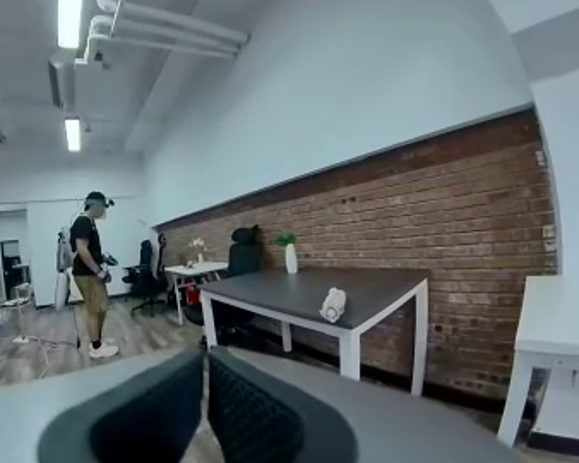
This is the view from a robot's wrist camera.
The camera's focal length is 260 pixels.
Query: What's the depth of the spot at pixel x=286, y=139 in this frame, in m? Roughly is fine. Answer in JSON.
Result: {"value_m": 1.89}
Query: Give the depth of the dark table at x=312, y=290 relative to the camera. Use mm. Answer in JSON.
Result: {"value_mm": 1333}
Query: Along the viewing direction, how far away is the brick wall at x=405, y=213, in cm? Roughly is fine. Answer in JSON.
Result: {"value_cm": 151}
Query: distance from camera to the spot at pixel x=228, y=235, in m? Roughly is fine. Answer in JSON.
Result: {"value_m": 2.87}
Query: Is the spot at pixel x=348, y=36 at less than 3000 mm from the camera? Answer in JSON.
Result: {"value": true}
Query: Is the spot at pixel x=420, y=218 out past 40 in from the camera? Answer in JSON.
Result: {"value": true}
